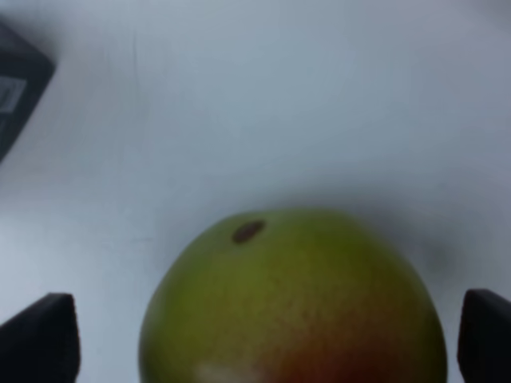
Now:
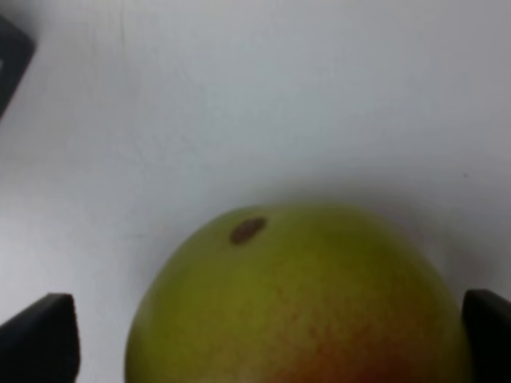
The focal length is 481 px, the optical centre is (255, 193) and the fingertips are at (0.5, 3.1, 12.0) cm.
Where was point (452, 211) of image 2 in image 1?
[430, 216]
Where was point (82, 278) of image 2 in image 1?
[91, 278]
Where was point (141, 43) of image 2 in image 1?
[152, 64]
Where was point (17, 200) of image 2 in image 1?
[32, 205]
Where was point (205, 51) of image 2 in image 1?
[210, 70]
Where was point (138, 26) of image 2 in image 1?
[149, 49]
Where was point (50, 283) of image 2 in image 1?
[60, 283]
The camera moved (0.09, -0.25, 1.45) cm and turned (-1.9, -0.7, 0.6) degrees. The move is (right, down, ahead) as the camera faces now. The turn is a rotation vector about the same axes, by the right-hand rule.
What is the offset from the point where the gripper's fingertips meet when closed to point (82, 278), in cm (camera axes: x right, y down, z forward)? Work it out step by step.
In image 1: (91, 278)
Lens distortion: small
With the camera's turn undone = (91, 278) rotated by (1.9, 0.7, -0.6) degrees = (99, 263)
Shift in x = 99 - 82 = 17 px
Pixels from centre = 99 - 255 = -156 px
Depth = (focal length * move right - pixels from centre * move ahead) / shift = (481 * 0.09 - (-156) * 1.45) / 17 = (43.29 - (-226.2)) / 17 = 269.49 / 17 = 15.9 cm
Right of the camera = (x - centre x) * depth / focal length = (82 - 255) * 15.9 / 481 = -5.7 cm
Down from the camera = (y - centre y) * depth / focal length = (278 - 193) * 15.9 / 481 = 2.8 cm
Offset = (right, down, depth) - fingertips = (-5.7, 2.8, 15.9) - (0.5, 3.1, 12.0) = (-6.2, -0.3, 3.9) cm
If I closed now, would that point be between the fingertips? no
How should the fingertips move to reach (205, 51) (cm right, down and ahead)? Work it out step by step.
In image 1: (210, 70)
Lens distortion: small
With the camera's turn undone = (210, 70) rotated by (1.9, 0.7, -0.6) degrees = (214, 53)
Shift in x = 214 - 205 = 9 px, too small to triangulate
Estimated depth ~ 13.5 cm
Right of the camera = (x - centre x) * depth / focal length = (205 - 255) * 13.5 / 481 = -1.4 cm
Down from the camera = (y - centre y) * depth / focal length = (51 - 193) * 13.5 / 481 = -4.0 cm
Offset = (right, down, depth) - fingertips = (-1.4, -4.0, 13.5) - (0.5, 3.1, 12.0) = (-1.9, -7.1, 1.5) cm
If I closed now, would that point be between the fingertips? no
